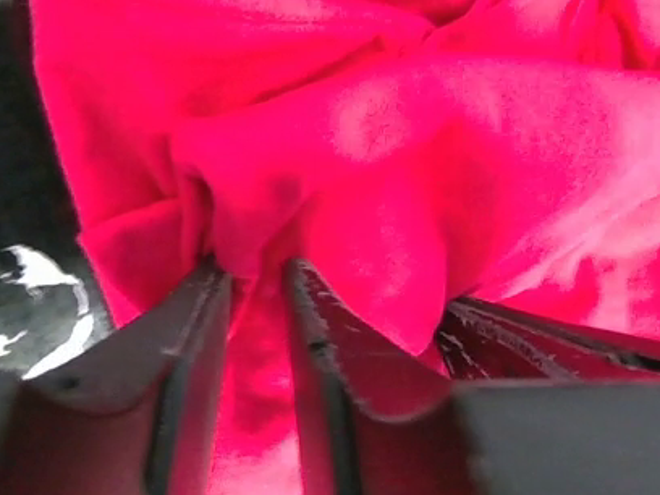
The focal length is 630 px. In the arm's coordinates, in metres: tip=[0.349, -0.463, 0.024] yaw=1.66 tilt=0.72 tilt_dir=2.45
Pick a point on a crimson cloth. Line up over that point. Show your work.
Crimson cloth: at (275, 84)
Where the gripper would land: (250, 269)
Offset right in the picture ≈ 0.005 m
Offset up in the picture ≈ 0.044 m
Picture right, in the arm's axes = (cos(yaw), sin(yaw)) = (cos(1.66), sin(1.66)) = (-0.089, 0.996)
Picture up, in the arm's axes = (-sin(yaw), cos(yaw)) = (-0.996, -0.089)
Move = offset right × picture right + offset up × picture up = 0.005 × (-0.089, 0.996) + 0.044 × (-0.996, -0.089) = (-0.044, 0.001) m
Target = tip + move = (0.349, -0.463) + (-0.044, 0.001) = (0.305, -0.462) m
Distance to move = √((-0.044)² + 0.001²) = 0.044 m
Lined up already (within 0.02 m)? 0.044 ≥ 0.02, so no
